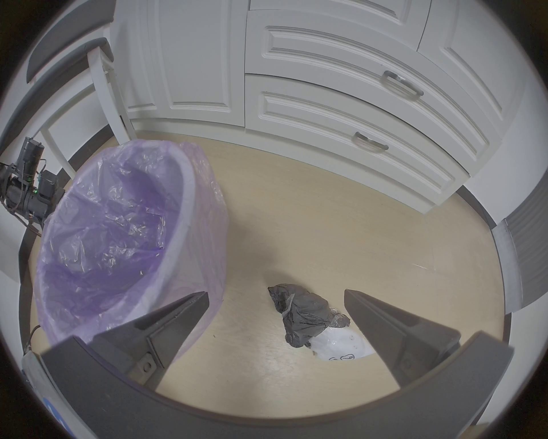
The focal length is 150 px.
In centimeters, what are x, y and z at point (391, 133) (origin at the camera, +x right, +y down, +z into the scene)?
(32.6, -23.7, 30.5)

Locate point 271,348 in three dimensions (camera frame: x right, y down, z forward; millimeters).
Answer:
(-3, 245, 229)

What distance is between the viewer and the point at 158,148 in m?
0.124

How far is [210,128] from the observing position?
49.9 cm

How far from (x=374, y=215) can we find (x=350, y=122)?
0.292 m

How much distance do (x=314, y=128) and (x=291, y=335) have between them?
487 millimetres

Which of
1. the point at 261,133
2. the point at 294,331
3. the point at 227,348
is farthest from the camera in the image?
the point at 261,133

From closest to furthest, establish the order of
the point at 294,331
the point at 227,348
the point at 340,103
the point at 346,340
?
the point at 294,331 < the point at 346,340 < the point at 227,348 < the point at 340,103

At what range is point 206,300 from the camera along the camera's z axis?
0.282 ft

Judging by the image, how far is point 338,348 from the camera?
0.587 feet

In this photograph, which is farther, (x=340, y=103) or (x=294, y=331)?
(x=340, y=103)

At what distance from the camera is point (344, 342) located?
18.2 centimetres

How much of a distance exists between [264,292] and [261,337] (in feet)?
0.297

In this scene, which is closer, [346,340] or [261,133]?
[346,340]

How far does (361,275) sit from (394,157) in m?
0.361

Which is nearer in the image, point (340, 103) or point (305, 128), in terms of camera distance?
point (340, 103)

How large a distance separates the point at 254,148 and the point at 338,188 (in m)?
0.338

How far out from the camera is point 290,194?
42.7 centimetres

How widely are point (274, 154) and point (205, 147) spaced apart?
0.273 meters

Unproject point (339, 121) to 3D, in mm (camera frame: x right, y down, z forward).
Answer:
(182, -274, 343)

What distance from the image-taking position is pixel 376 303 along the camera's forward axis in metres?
0.063

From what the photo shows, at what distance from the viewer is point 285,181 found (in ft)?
1.485

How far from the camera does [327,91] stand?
290 mm
